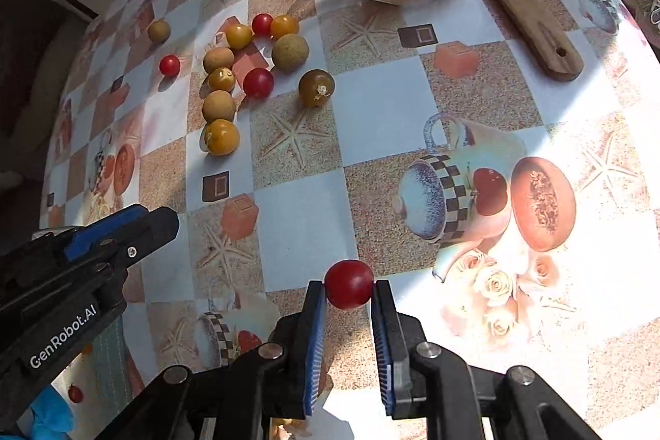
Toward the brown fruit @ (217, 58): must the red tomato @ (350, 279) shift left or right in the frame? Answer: left
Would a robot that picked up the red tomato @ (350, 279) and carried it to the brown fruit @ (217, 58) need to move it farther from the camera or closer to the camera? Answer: farther
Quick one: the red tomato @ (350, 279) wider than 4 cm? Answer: nope
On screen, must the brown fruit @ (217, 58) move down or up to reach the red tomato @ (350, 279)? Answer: down
